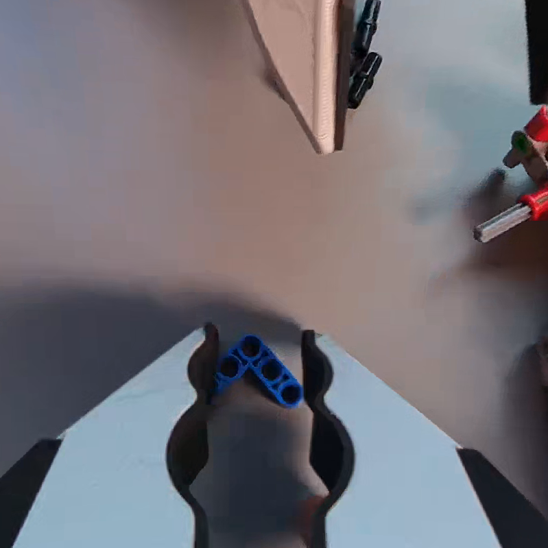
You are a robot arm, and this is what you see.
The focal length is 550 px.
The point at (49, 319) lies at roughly 0.154 meters from the camera.
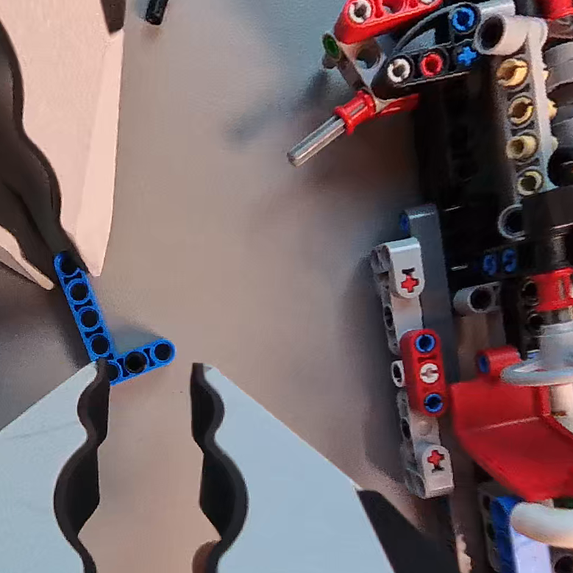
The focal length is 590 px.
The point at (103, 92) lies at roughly 0.127 meters from the camera.
